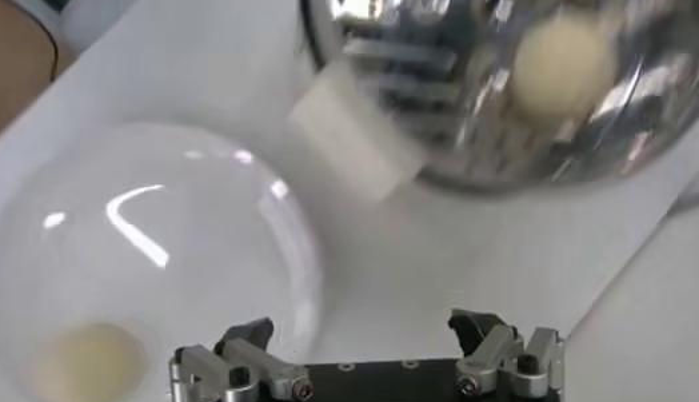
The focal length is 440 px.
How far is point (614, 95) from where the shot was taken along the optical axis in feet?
1.127

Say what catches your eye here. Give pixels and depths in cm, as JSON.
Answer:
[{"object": "plate", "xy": [164, 237], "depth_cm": 43.3}, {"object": "steamer", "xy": [470, 128], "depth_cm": 34.2}]

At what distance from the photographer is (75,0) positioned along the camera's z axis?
2.857 ft

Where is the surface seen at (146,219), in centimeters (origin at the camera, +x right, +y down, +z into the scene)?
(-20.1, 1.9, 42.8)

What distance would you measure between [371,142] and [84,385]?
0.350 metres

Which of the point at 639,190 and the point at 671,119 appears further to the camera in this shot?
the point at 639,190

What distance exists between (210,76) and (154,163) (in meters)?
0.104

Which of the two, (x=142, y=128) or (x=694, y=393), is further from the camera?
(x=694, y=393)

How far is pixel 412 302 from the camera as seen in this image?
1.610ft

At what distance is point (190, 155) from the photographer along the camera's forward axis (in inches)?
16.74

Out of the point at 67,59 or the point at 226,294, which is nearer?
the point at 226,294

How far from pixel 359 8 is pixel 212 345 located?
34.3 centimetres

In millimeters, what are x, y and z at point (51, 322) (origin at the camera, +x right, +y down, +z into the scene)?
(-289, 117, 410)

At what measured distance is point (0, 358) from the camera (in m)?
0.401

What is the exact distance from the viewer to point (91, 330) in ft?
1.357

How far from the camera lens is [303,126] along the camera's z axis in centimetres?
27.6

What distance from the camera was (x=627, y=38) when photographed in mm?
366

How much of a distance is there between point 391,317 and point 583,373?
0.254m
